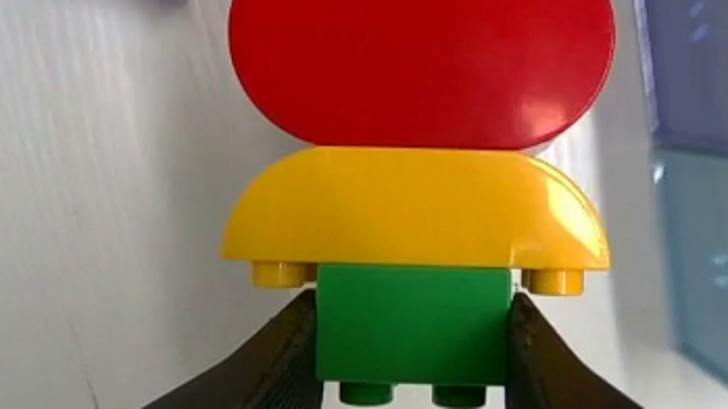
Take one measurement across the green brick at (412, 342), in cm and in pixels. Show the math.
Physical size: about 1.9 cm
Edges: (411, 383), (415, 268)
Size in pixels = sqrt((415 - 411)^2 + (383 - 268)^2) = 115 px
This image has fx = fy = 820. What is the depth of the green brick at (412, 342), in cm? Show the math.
Distance from the camera = focal length * physical size / size in pixels = 820 * 1.9 / 115 = 13.5 cm
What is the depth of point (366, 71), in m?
0.132
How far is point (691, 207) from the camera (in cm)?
25.6
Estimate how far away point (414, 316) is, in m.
0.132
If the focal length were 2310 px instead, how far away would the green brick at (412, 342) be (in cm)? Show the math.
Distance from the camera = focal length * physical size / size in pixels = 2310 * 1.9 / 115 = 38.2 cm
